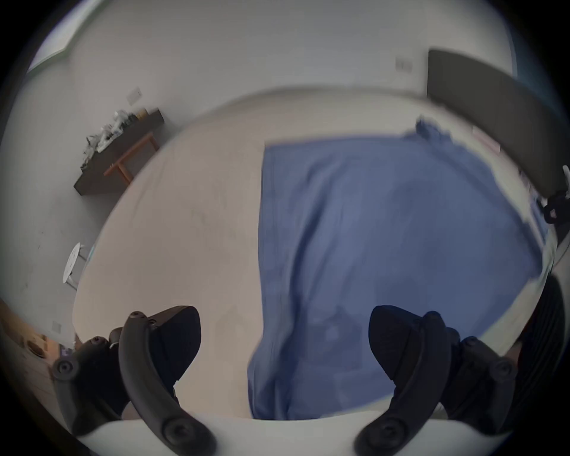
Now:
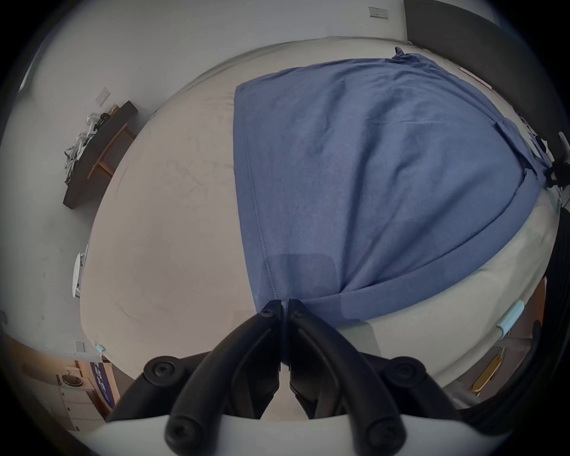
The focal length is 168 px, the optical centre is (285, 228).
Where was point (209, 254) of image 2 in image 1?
[234, 321]
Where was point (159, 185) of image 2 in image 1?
[185, 234]
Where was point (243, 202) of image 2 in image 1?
[266, 287]
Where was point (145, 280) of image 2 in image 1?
hidden
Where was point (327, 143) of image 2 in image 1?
[339, 247]
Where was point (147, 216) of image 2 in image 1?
[171, 262]
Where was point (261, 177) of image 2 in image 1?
[283, 268]
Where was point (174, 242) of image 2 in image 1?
[201, 300]
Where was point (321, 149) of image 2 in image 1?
[333, 253]
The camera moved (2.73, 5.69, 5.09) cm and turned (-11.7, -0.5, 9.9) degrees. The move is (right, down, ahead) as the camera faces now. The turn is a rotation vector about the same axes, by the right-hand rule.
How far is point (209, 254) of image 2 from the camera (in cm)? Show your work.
Match in image 1: (234, 321)
Lens distortion: too large to triangulate
Depth by eye: about 14.3 cm
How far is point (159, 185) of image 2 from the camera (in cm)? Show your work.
Match in image 1: (185, 234)
Lens distortion: too large to triangulate
Depth by eye: about 22.2 cm
